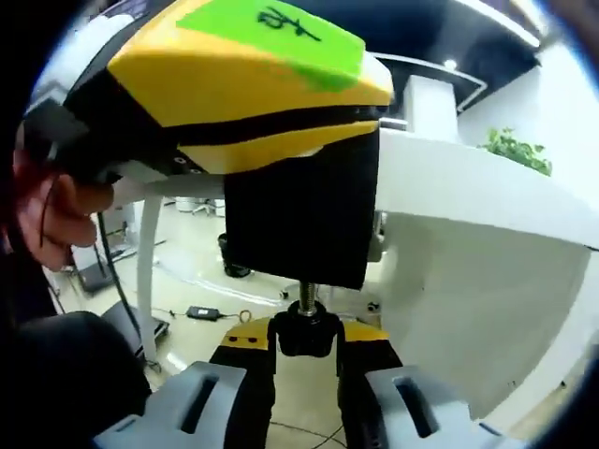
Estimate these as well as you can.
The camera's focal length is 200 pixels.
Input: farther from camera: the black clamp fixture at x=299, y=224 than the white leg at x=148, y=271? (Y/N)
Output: N
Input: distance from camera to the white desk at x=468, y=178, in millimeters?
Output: Looks like 45 mm.
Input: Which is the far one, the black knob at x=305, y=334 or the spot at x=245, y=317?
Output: The spot at x=245, y=317, by depth.
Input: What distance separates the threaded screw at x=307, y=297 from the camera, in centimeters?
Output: Roughly 9.2 cm.
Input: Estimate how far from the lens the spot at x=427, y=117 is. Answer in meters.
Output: It's roughly 2.213 m from the lens.
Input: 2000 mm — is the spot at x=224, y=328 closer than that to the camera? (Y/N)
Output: Y
